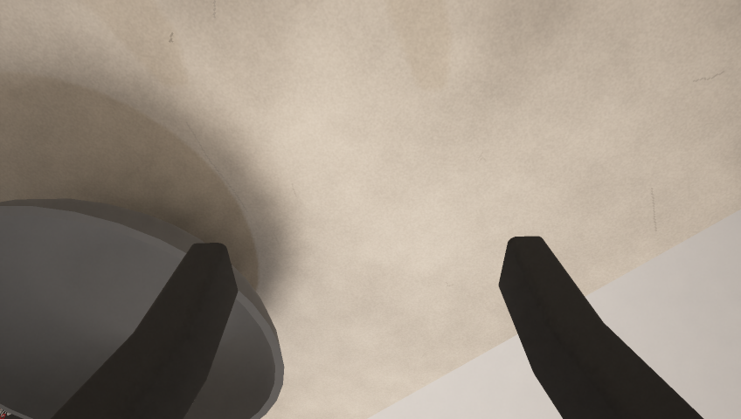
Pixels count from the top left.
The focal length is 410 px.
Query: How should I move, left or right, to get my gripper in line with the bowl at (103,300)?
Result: Left.
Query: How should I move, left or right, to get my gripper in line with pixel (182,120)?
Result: Left.
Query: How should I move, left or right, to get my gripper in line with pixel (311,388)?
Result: Left.
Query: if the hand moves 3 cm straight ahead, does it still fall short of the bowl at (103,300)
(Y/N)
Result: Y.
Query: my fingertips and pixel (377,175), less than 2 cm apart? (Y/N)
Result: N.
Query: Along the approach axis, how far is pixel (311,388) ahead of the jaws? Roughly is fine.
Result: 5 cm.
